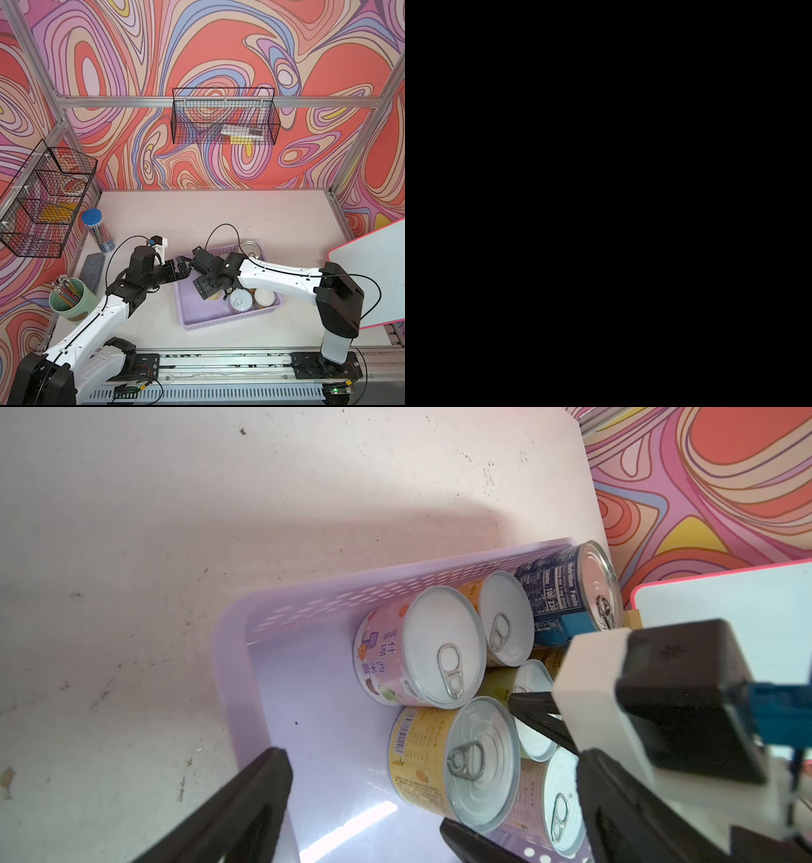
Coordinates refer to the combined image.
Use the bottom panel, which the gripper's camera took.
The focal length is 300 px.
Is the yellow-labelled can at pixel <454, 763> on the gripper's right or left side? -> Right.
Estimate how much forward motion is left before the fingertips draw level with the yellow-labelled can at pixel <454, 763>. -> 6.1 centimeters.
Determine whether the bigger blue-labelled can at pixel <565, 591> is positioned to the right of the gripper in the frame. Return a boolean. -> True
